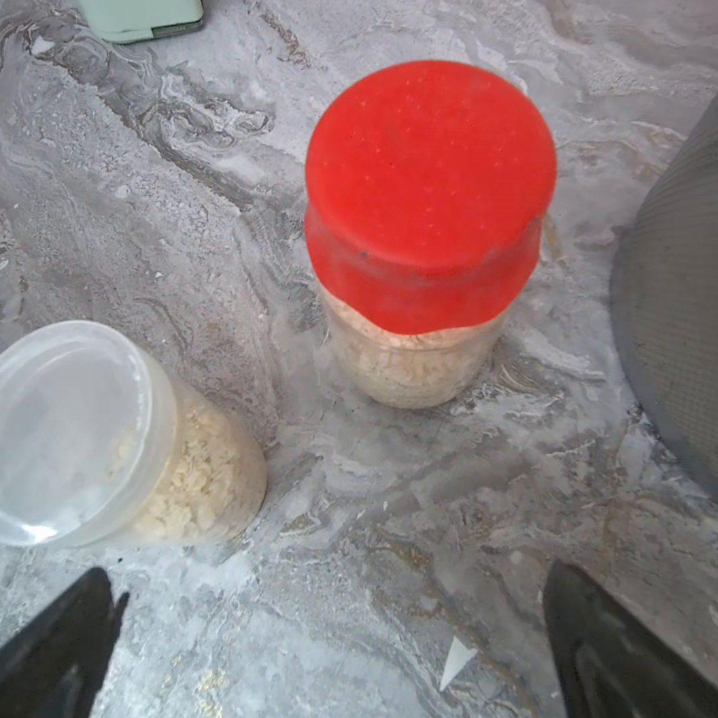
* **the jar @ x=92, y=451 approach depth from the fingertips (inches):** 1.0
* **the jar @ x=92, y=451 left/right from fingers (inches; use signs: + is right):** -2.4
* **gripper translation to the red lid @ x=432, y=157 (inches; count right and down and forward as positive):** (+0.9, -2.9, +2.5)
